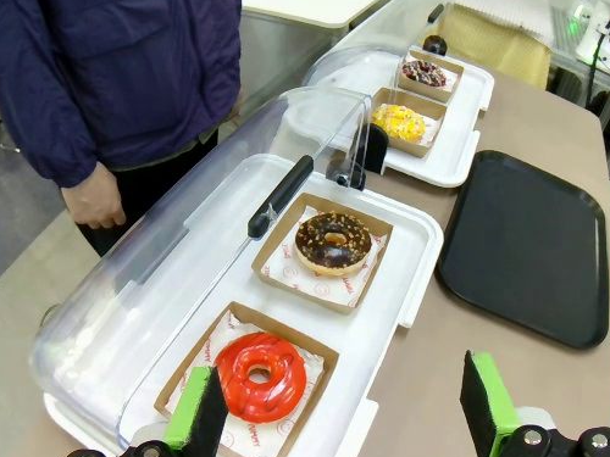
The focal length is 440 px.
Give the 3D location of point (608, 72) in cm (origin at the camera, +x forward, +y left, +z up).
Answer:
(128.7, -111.2, 58.1)

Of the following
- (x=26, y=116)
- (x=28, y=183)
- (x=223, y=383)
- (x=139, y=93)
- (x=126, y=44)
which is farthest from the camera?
(x=28, y=183)

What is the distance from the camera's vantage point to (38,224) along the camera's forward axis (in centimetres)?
165.3

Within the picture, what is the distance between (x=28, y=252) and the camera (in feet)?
5.004

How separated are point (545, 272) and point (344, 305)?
1.005ft

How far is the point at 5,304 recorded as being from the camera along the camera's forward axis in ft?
4.460

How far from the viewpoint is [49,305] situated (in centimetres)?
137.9

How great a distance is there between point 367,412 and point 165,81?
495 mm

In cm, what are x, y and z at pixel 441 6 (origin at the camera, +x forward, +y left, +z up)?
(83.7, -29.0, 47.7)

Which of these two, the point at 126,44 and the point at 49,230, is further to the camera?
the point at 49,230

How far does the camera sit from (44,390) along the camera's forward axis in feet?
1.234

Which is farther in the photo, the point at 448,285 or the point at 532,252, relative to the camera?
the point at 532,252

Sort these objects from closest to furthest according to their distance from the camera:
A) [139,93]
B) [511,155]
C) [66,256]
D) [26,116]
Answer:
1. [26,116]
2. [139,93]
3. [511,155]
4. [66,256]

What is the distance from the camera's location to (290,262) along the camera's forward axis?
1.747ft

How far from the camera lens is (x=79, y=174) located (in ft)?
1.770

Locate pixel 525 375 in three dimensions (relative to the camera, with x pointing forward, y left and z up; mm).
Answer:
(454, -258, -172)

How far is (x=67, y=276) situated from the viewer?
1.469 m

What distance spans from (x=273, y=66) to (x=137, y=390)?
1.916 metres

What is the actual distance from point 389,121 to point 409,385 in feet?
1.423

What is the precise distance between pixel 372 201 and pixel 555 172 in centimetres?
39.9

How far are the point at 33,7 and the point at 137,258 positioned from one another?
330 millimetres

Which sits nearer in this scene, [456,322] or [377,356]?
[377,356]

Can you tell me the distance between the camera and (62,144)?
0.498m
